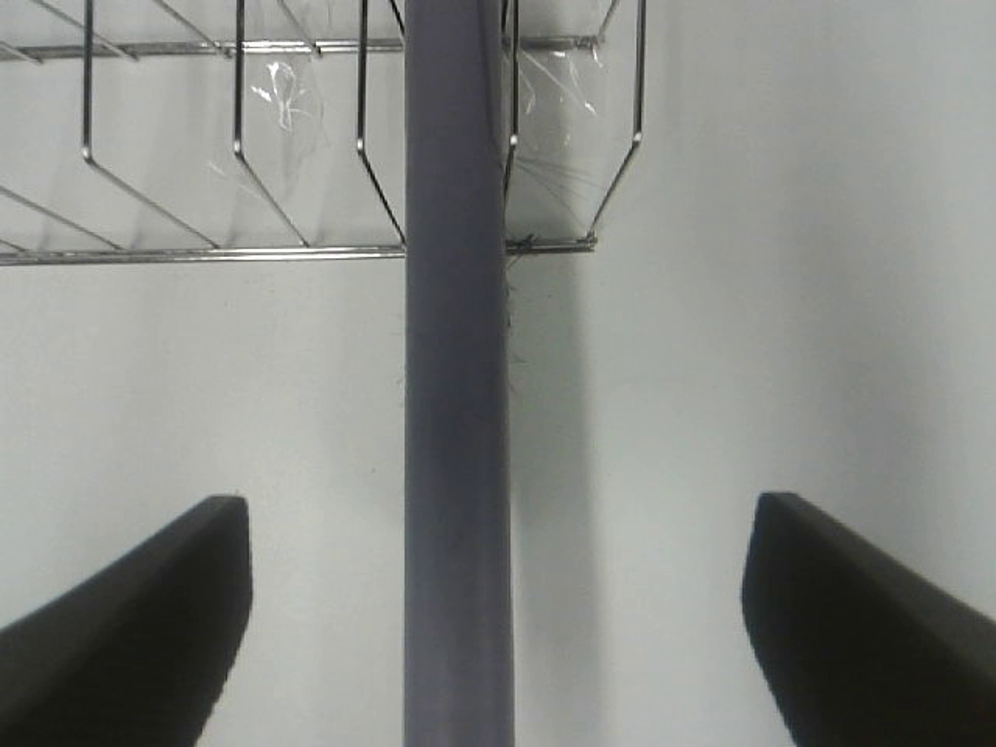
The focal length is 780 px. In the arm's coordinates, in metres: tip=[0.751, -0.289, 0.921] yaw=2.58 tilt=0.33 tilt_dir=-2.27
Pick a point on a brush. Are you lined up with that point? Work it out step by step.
Brush: pixel (456, 467)
Spot straight below the gripper: (475, 452)
Gap right in the picture ≈ -0.005 m
Gap up in the picture ≈ -0.004 m
Picture right, in the arm's axes = (cos(yaw), sin(yaw)) = (cos(2.58), sin(2.58)) = (-0.846, 0.533)
Picture up, in the arm's axes = (-sin(yaw), cos(yaw)) = (-0.533, -0.846)
Move = gap right × picture right + gap up × picture up = -0.005 × (-0.846, 0.533) + (-0.004) × (-0.533, -0.846) = (0.006, 0.001) m
New position = tip + move = (0.751, -0.289) + (0.006, 0.001) = (0.757, -0.288) m
Distance to move = √(0.006² + 0.001²) = 0.006 m
Lined up (within 0.02 m)? 0.006 < 0.02, so yes
